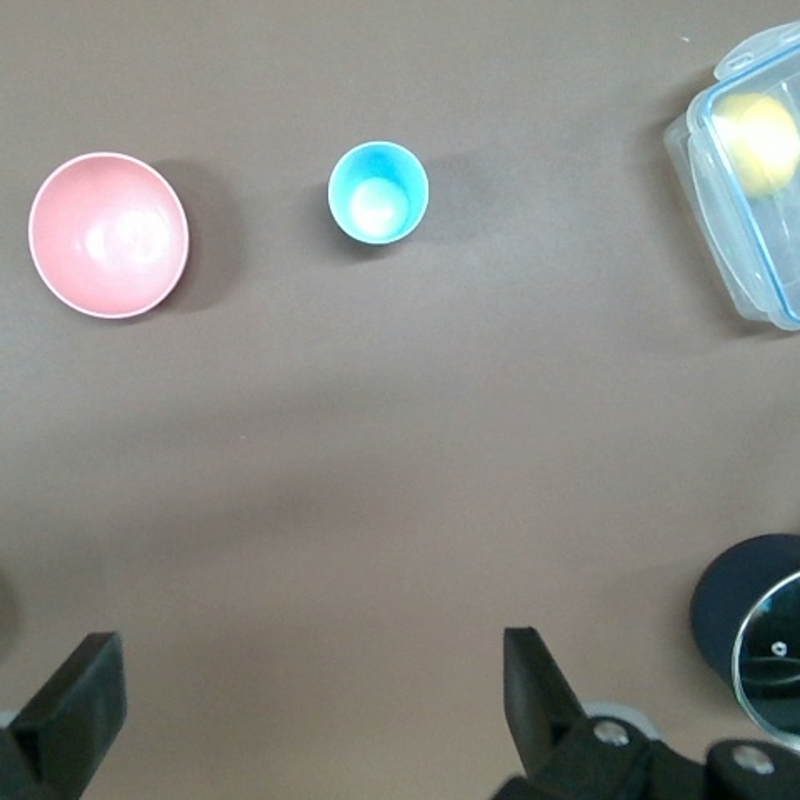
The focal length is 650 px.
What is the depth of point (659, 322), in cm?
57.6
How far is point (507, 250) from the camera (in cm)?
57.2
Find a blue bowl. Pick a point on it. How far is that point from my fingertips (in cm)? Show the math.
Where the fingertips would meet: pixel (316, 637), depth ≈ 16.4 cm
Blue bowl: pixel (379, 184), depth ≈ 56.3 cm
Forward = object depth - fingertip depth = 56.3 - 16.4 = 39.9 cm
Right of the fingertips ≈ 2.8 cm
Down from the fingertips ≈ -25.1 cm
Distance = sqrt(forward^2 + right^2 + down^2) = sqrt(39.9^2 + 2.8^2 + (-25.1)^2) = 47.2 cm
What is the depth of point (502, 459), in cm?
60.1
